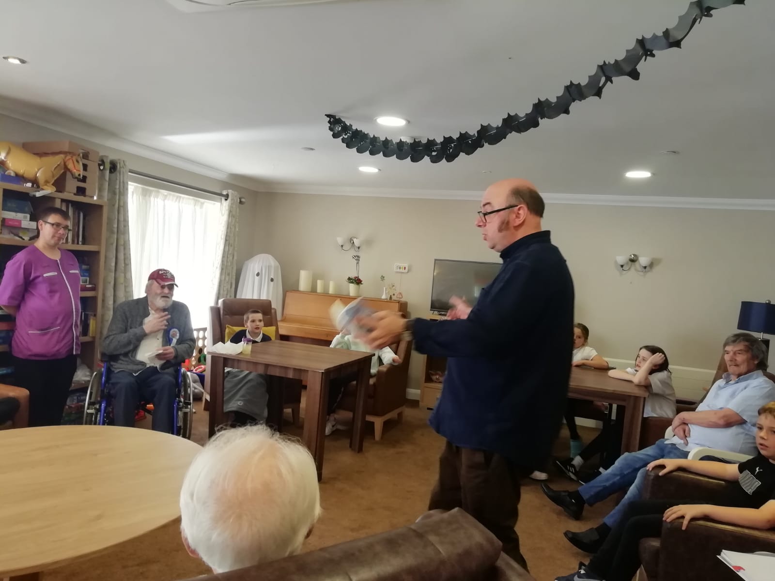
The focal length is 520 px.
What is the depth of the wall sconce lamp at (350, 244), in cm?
581.2
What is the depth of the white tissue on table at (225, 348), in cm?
330.5
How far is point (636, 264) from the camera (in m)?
4.977
